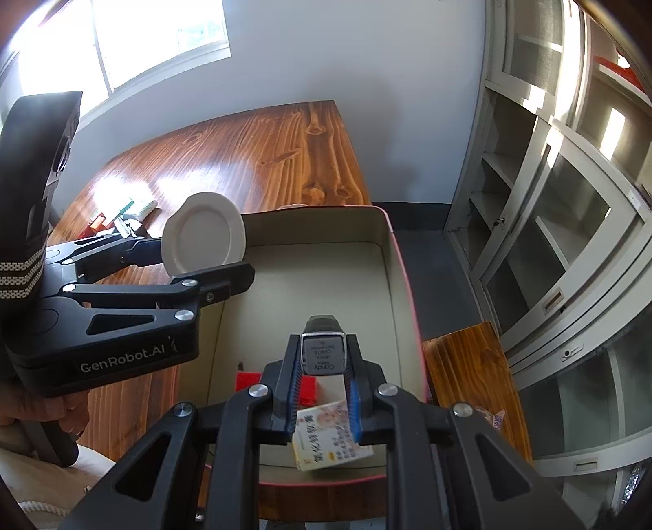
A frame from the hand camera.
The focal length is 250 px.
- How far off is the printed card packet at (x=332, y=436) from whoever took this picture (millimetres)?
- 137 mm
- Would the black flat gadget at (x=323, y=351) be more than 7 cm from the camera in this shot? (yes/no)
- yes
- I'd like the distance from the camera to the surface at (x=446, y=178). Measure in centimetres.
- 102.5 cm
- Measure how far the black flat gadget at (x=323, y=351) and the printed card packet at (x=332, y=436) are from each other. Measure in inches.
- 3.4 in
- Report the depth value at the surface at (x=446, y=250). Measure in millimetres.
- 1203 mm
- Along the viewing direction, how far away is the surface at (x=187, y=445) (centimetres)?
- 5.2 cm
